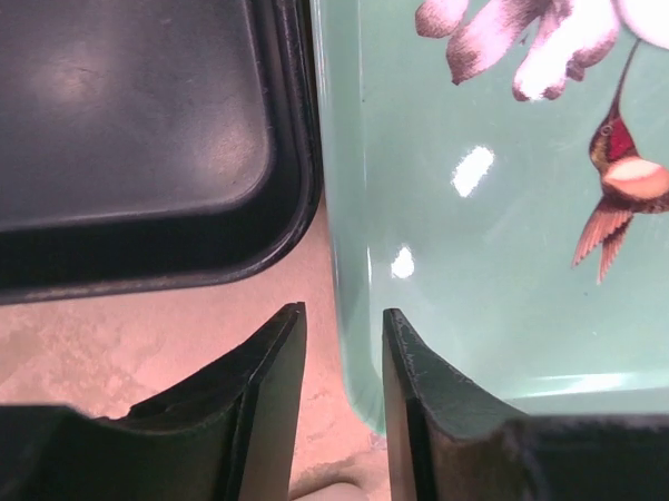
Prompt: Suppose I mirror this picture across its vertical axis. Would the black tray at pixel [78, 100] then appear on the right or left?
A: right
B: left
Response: A

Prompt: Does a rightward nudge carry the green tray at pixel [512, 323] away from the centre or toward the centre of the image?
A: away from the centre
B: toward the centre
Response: A

